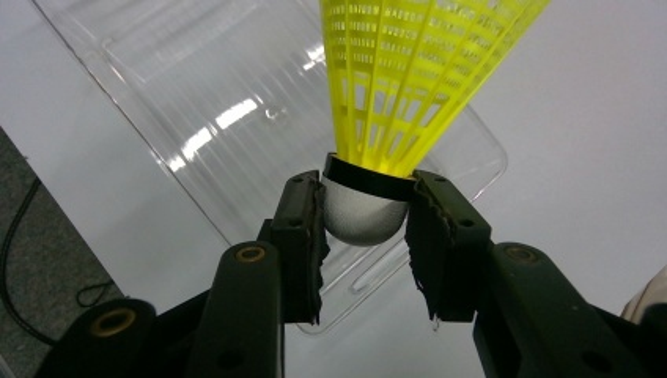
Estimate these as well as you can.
**Length of the straight line joining the surface at 41,317 and the surface at 90,65? I need it in mm.**
About 768 mm.

**Quick one: the surface at 41,317 or the surface at 90,65, which is farther out from the camera?**
The surface at 41,317.

**How much is the distance from the surface at 401,259 to the surface at 466,134? I need it in mm.**
About 113 mm.

**Can you tell how far the surface at 356,320 is from the camera? I need it in mm.**
About 252 mm.

**I want to know how far the surface at 192,88 is from the camera. I need it in mm.**
About 250 mm.

**How far is the surface at 192,88 to the surface at 471,175? I need it in mm.**
About 224 mm.

**Quick sanity check: the surface at 466,134 more than 100 mm out from the camera?**
Yes.

**How far does the camera sit from the surface at 471,175? I need it in mm.**
About 273 mm.

